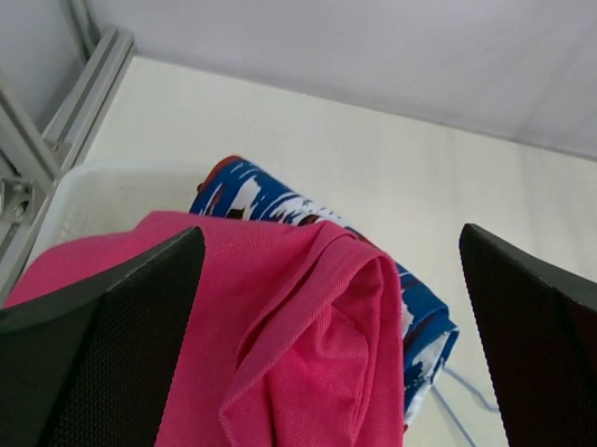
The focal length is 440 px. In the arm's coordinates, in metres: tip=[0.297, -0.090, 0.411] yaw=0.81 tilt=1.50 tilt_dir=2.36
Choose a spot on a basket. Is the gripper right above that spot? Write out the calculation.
Basket: at (75, 190)
Going straight down, the gripper lands at: (291, 340)
Offset right in the image ≈ -0.227 m
Offset up in the image ≈ 0.192 m
Image right, in the arm's axes = (cos(yaw), sin(yaw)) = (cos(0.81), sin(0.81)) = (0.689, 0.724)
Image up, in the arm's axes = (-sin(yaw), cos(yaw)) = (-0.724, 0.689)
Move = offset right · image right + offset up · image up = -0.227 · (0.689, 0.724) + 0.192 · (-0.724, 0.689) = (-0.295, -0.032) m
New position = tip + move = (0.297, -0.090) + (-0.295, -0.032) = (0.002, -0.122) m
Distance to move = √((-0.295)² + (-0.032)²) = 0.297 m
Lined up (within 0.02 m)? 0.297 ≥ 0.02, so no
